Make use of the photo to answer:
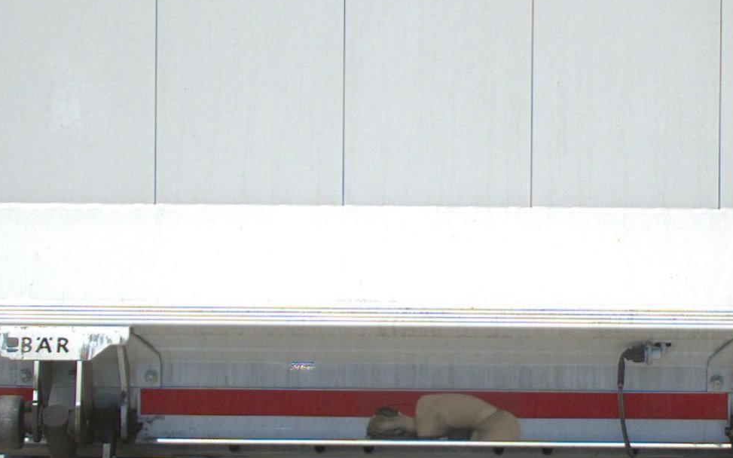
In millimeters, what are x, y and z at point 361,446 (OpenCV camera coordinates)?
(-8, 399, 4774)

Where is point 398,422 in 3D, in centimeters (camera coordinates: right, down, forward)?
(6, 36, 479)

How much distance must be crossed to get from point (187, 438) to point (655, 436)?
2.84ft

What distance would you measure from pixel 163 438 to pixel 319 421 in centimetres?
30

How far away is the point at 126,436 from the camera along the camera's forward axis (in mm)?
4543

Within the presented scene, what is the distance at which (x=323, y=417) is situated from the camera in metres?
4.80

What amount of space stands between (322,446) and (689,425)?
680mm

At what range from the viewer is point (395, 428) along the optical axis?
197 inches

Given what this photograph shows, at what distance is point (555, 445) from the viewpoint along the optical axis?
187 inches

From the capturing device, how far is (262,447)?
493cm

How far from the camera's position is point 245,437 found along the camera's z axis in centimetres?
479

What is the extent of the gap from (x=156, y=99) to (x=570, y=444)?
99 cm

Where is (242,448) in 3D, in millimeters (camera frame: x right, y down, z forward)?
(-240, 423, 5008)

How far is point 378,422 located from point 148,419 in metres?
0.43

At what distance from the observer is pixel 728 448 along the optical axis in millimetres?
4768

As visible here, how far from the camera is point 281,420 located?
4.79m

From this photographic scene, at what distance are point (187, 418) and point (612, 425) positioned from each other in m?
0.78

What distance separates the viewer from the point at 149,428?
4823 mm
